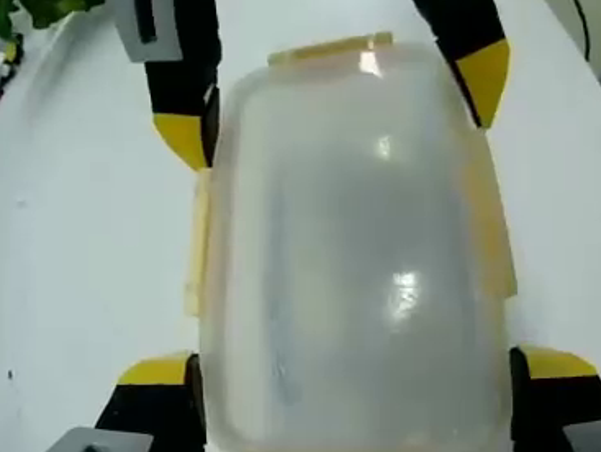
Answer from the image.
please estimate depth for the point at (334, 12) 25.9 cm
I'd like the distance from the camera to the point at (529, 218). 16.1 cm
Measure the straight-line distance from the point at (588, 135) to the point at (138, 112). 37.2 cm
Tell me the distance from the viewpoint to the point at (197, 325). 20.7 cm
